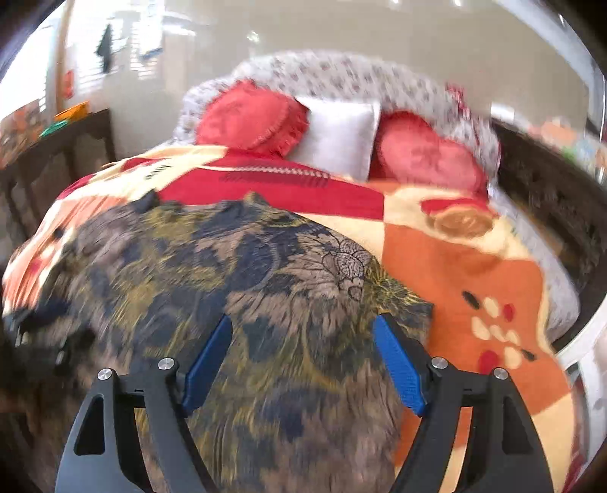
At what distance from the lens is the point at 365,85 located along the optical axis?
2.119 ft

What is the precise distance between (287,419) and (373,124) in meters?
0.78

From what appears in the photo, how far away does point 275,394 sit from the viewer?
0.14m

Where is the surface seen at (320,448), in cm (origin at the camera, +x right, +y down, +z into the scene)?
(1.0, 12.8, 11.4)

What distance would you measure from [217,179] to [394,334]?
32.1 centimetres

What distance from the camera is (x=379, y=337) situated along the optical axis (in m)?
0.10

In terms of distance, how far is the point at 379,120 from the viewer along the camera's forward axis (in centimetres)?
66.7

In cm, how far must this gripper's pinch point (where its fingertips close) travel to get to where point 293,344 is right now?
4.0

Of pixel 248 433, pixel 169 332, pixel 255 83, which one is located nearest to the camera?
pixel 248 433

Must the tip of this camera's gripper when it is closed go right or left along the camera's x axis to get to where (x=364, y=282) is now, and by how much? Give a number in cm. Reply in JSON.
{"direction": "right", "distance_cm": 5.0}

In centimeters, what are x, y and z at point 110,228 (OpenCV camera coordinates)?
(-25.4, -3.3, 22.6)

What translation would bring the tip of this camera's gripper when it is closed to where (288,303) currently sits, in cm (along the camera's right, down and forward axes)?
(-1.3, 0.1, 4.3)

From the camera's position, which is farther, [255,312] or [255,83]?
[255,83]

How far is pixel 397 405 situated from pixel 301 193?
0.843 ft

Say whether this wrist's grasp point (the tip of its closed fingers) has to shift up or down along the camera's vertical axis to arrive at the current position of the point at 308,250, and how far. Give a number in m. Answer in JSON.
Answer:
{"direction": "up", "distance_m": 0.040}

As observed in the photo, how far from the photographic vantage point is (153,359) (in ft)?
0.47

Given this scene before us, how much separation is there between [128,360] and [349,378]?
0.602 feet

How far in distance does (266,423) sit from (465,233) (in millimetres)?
370

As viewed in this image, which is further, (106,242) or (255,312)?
(106,242)

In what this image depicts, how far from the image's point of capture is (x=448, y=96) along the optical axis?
2.039 ft

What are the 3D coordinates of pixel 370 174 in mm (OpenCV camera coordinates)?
(218, -265, 719)

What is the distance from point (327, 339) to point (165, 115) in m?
1.58

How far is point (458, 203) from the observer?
0.37 meters

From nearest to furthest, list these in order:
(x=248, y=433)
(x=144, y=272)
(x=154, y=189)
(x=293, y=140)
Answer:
(x=248, y=433)
(x=144, y=272)
(x=154, y=189)
(x=293, y=140)

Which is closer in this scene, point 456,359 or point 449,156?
point 456,359

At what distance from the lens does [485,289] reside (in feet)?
0.78

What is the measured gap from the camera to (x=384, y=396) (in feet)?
0.46
